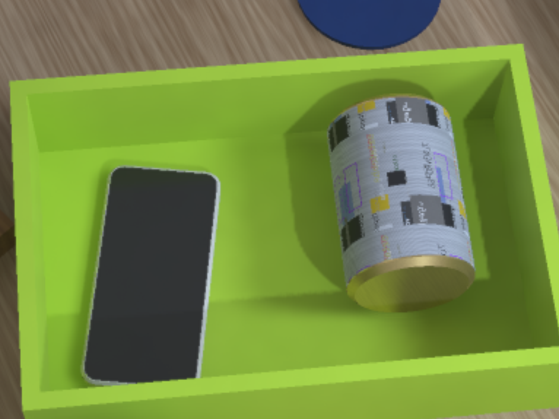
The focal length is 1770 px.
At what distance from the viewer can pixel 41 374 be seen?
958mm

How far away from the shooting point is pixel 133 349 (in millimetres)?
1016

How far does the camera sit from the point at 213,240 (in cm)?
104.9

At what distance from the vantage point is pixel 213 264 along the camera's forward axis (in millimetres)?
1049

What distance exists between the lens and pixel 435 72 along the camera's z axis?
40.89 inches

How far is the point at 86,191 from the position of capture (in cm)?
106.8

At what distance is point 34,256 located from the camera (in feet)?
3.192

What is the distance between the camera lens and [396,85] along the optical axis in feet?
3.439

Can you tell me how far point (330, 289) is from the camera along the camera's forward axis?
1.044 m
